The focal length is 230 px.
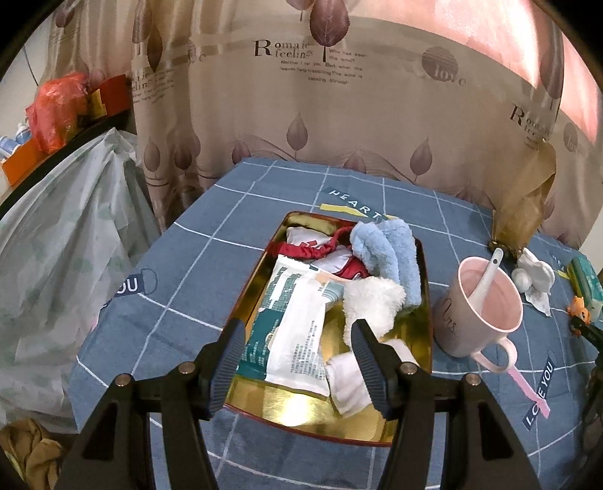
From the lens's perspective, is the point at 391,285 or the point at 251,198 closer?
the point at 391,285

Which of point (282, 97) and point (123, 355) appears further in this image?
point (282, 97)

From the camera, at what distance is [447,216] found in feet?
1.271

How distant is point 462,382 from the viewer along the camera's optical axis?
6.1 centimetres

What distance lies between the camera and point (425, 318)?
19.6cm

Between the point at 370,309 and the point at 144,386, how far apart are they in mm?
173

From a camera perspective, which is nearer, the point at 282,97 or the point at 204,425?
the point at 204,425

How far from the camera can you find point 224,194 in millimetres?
396

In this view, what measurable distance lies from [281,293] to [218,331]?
83 mm

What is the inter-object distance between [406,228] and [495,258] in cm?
11.7

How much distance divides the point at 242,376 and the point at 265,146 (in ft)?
1.640

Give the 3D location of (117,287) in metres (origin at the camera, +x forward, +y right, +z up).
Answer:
(0.519, -0.523, -0.079)

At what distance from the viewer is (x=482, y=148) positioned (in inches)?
13.58

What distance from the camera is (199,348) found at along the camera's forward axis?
0.696 feet

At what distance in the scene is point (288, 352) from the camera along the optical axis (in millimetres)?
178

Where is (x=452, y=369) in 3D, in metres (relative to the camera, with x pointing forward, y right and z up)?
(0.191, 0.170, -0.120)

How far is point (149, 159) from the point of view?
457mm
